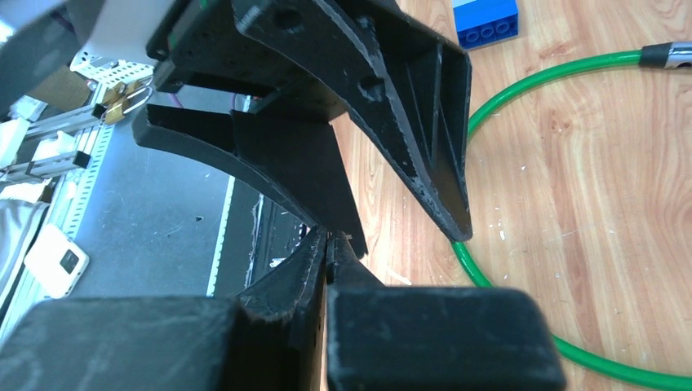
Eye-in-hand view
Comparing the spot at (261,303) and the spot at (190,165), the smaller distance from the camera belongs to the spot at (261,303).
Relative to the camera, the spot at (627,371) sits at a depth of 25 centimeters.
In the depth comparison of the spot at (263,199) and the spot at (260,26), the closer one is the spot at (260,26).
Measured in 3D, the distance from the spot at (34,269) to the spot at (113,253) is 19 centimeters.
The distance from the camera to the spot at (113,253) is 55 centimeters.
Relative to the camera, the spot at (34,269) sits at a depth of 61 centimeters.
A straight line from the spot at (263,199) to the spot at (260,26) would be 38 centimeters long.
